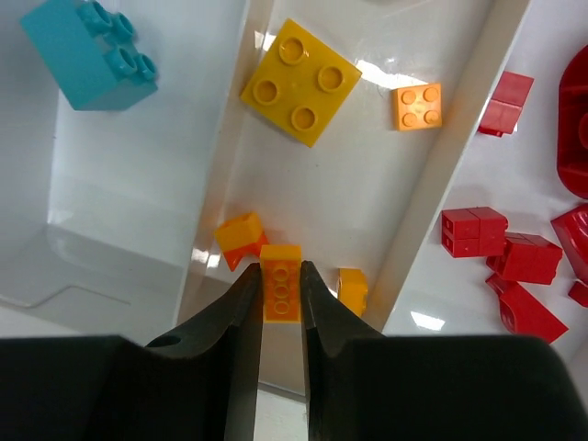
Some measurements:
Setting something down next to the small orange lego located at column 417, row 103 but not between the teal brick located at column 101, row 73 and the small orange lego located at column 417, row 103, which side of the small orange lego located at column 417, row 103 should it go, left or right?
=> right
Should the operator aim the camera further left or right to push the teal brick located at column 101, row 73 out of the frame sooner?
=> right
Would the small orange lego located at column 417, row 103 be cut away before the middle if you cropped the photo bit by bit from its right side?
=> yes
